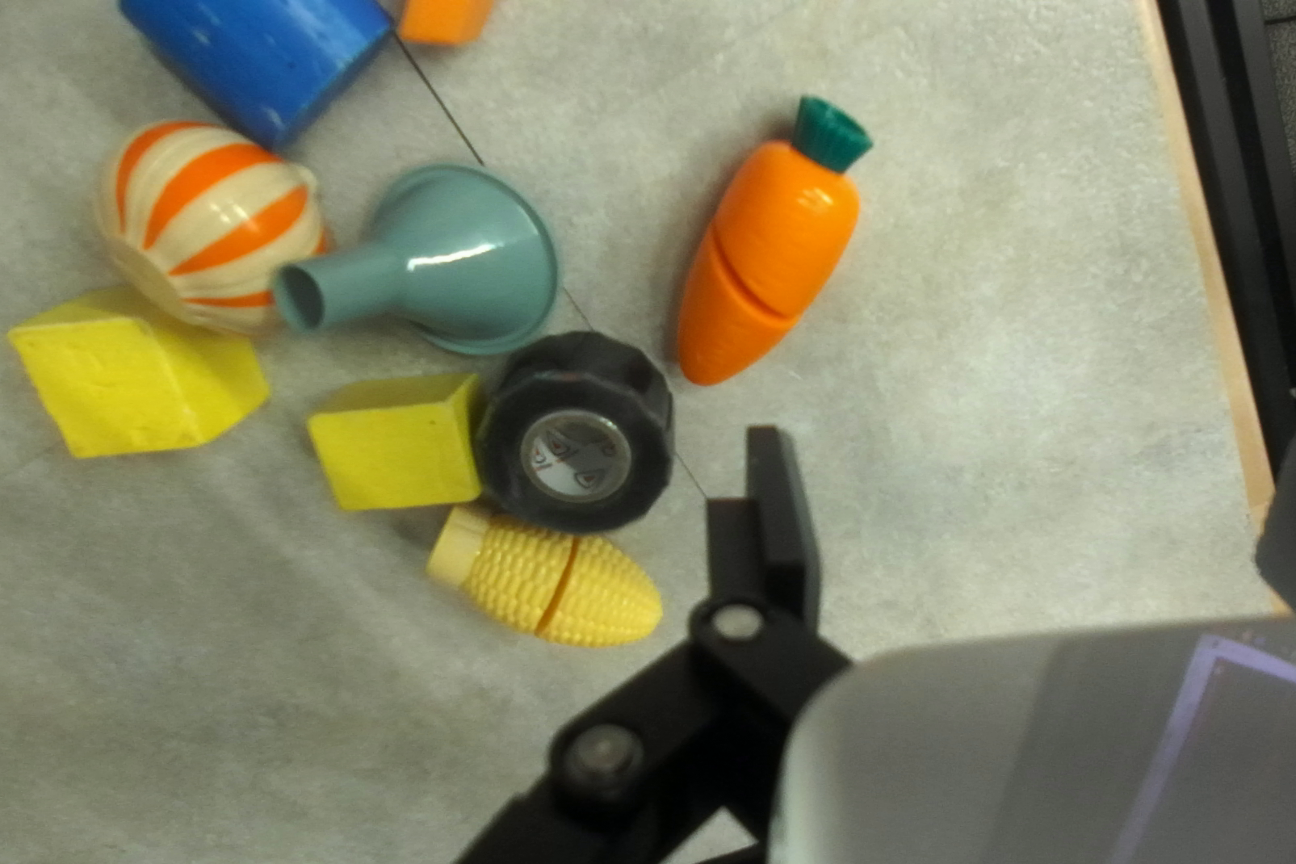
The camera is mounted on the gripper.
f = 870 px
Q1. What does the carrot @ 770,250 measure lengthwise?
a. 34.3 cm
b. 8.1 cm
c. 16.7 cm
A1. b.

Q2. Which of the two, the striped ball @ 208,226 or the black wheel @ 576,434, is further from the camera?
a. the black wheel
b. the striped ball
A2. a.

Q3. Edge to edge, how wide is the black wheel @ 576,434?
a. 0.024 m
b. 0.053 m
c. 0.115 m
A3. b.

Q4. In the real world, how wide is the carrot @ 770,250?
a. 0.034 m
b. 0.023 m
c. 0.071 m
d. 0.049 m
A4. a.

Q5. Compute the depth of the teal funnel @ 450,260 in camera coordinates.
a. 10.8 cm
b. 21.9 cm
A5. b.

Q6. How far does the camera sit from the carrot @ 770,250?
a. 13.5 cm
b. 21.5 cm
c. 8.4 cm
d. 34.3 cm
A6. b.

